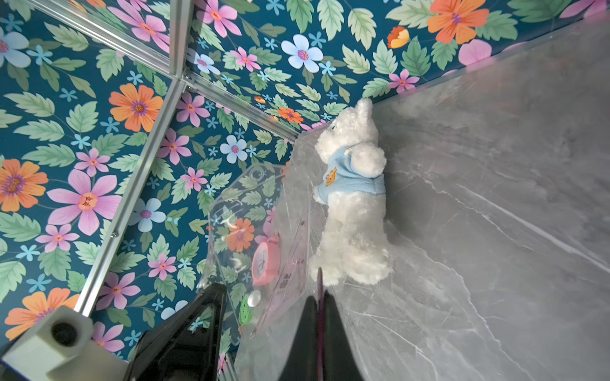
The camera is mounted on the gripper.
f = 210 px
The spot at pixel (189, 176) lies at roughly 65.5 cm from the camera.
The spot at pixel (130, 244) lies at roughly 57.9 cm from the camera.
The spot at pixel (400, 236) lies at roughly 34.4 cm from the camera.
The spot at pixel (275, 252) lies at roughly 62.1 cm from the camera.
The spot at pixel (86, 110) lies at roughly 52.0 cm from the camera.
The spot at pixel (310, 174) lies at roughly 62.5 cm from the camera.
